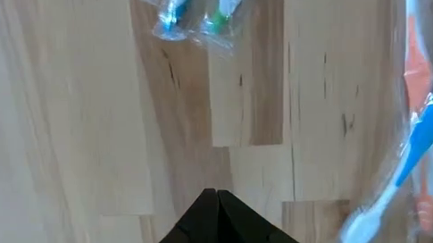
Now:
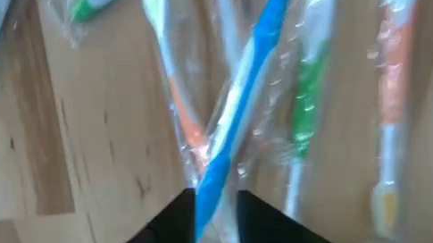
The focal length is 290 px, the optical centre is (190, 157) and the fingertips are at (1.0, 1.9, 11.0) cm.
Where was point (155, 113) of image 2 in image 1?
[372, 56]
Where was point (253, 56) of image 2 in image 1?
out of view
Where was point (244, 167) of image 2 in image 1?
out of view
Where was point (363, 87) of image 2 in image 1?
out of view
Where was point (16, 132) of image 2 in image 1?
[246, 70]
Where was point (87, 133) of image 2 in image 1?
[305, 73]
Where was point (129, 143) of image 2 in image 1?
[342, 83]
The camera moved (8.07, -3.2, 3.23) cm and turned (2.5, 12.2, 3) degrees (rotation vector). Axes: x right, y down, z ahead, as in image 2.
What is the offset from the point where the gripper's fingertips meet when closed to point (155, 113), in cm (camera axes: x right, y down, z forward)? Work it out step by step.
In image 1: (372, 56)
Lens distortion: small
Corrected for the turn = (372, 56) rotated by (-2.5, -12.2, -3) degrees = (289, 72)
Parallax in x = 289 − 155 = 134 px
Pixels from centre = 289 − 190 = 99 px
Depth = (focal length × move right − pixels from centre × move ahead) ÷ parallax = (290 × 8.07 − 99 × 3.23) ÷ 134 = (2340.3 − 319.77) ÷ 134 = 2020.53 ÷ 134 = 15.1 cm
Right of the camera = (x − centre x) × depth ÷ focal length = (155 − 190) × 15.1 ÷ 290 = -1.8 cm
Down from the camera = (y − centre y) × depth ÷ focal length = (113 − 157) × 15.1 ÷ 290 = -2.3 cm
From the fingertips = (right, down, depth) − fingertips = (-1.8, -2.3, 15.1) − (1.0, 1.9, 11.0) = (-2.8, -4.2, 4.1) cm
Between the fingers? no
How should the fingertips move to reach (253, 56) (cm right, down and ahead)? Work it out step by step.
In image 1: out of view, so can't triangulate
Estimated depth ≈ 13.8 cm
Right of the camera = (x − centre x) × depth ÷ focal length = (253 − 190) × 13.8 ÷ 290 = 3.0 cm
Down from the camera = (y − centre y) × depth ÷ focal length = (56 − 157) × 13.8 ÷ 290 = -4.8 cm
From the fingertips = (right, down, depth) − fingertips = (3.0, -4.8, 13.8) − (1.0, 1.9, 11.0) = (2.0, -6.7, 2.8) cm
Between the fingers? no
